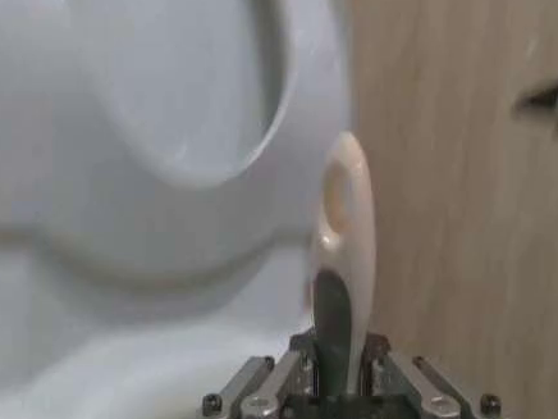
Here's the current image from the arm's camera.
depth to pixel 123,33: 39 cm
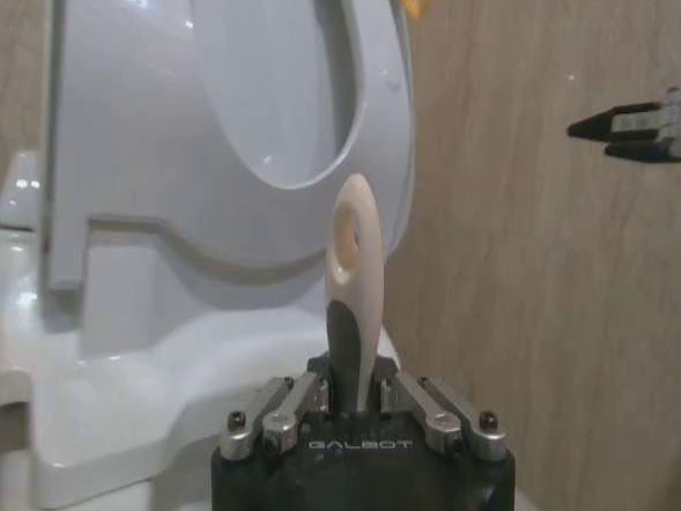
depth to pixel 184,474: 32 cm
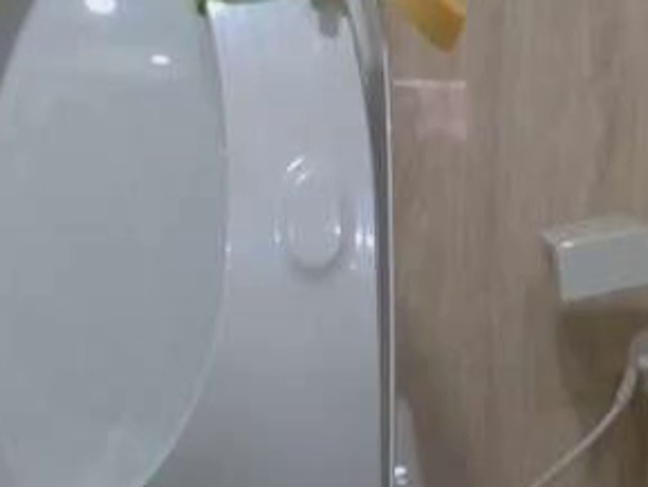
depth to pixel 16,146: 48 cm
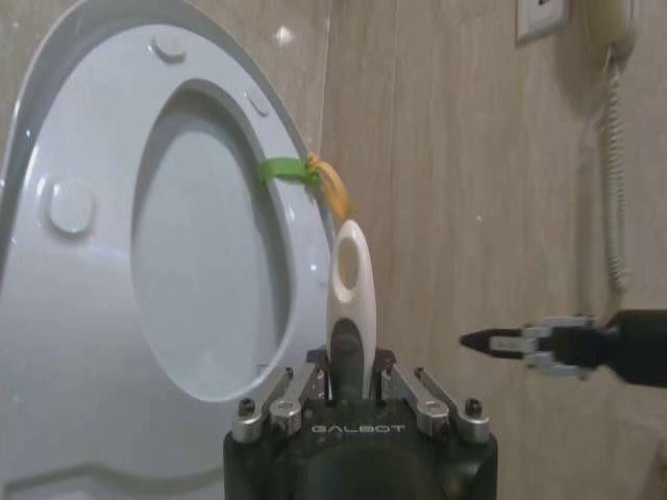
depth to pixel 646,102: 55 cm
